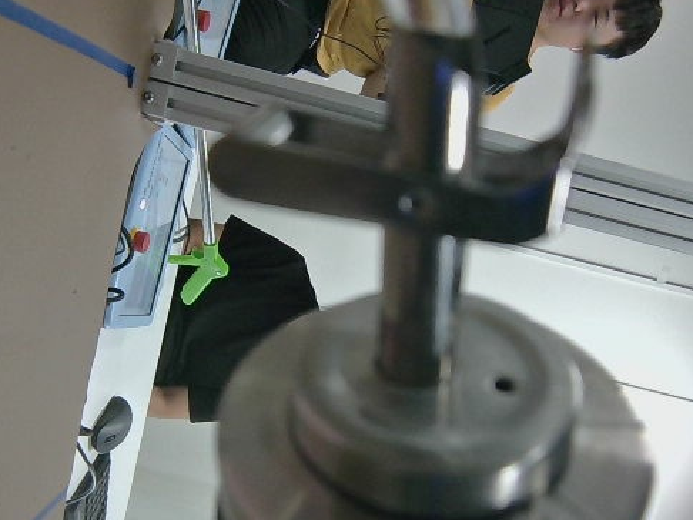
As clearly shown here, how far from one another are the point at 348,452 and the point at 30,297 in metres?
0.401

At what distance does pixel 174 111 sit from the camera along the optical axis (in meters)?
0.576

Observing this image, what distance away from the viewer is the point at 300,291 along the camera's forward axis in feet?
5.400

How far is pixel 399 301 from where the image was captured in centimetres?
13.9

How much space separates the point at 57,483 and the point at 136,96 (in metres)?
0.368

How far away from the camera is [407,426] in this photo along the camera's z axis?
0.132 metres

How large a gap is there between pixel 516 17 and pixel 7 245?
103.0 cm

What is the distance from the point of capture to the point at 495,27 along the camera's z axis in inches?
47.21

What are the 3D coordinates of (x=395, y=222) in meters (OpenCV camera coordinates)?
(0.010, -0.007, 0.133)

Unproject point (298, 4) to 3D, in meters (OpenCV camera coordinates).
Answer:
(-0.110, -0.586, 1.531)

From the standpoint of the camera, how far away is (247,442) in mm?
141

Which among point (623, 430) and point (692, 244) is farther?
point (692, 244)

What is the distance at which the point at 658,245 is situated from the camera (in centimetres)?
58.4

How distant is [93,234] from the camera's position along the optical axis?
1.815 ft

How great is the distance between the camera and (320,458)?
134 mm

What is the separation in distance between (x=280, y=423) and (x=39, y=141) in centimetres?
35.1

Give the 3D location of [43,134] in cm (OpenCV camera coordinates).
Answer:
(-19.6, -8.1, 42.4)

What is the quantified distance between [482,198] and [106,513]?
50.24 inches

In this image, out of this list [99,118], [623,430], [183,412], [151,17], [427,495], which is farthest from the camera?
[183,412]

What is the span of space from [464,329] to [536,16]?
46.15 inches

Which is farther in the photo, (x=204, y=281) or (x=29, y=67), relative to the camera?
(x=204, y=281)

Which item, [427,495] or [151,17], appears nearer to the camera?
[427,495]

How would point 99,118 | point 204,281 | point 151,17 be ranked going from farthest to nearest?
point 204,281, point 151,17, point 99,118
